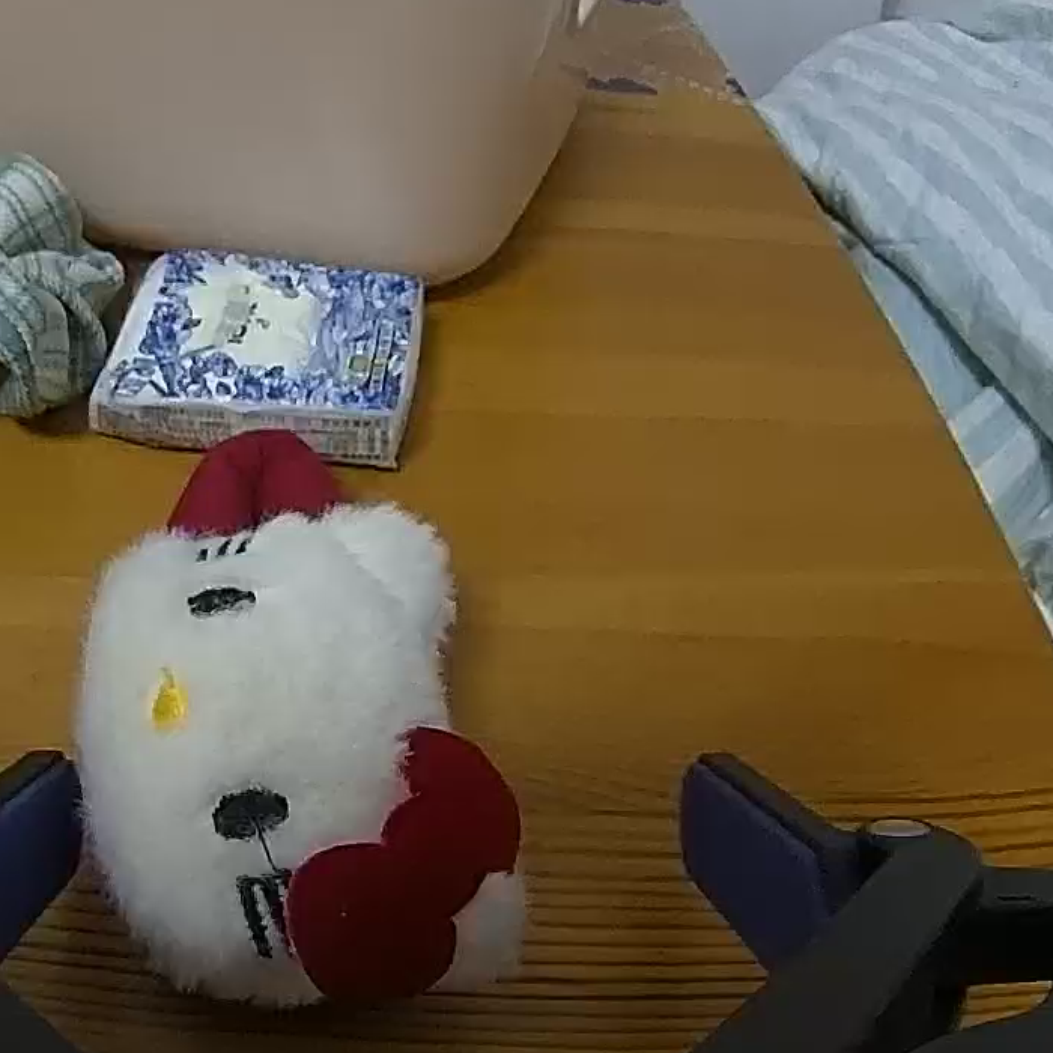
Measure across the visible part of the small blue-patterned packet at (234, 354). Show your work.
Real size ≈ 6.5 cm
Edge pixels: (116, 339), (416, 377)
Size in the image = sqrt((416 - 116)^2 + (377 - 339)^2) = 302 px
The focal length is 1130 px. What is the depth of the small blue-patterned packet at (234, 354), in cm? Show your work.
Distance from the camera = focal length * real size / size in the image = 1130 * 6.5 / 302 = 24.3 cm
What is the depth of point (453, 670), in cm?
19.9
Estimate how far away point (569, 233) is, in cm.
30.5
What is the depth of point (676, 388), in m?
0.258
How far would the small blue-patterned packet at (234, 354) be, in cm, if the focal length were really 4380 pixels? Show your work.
Distance from the camera = focal length * real size / size in the image = 4380 * 6.5 / 302 = 94.3 cm
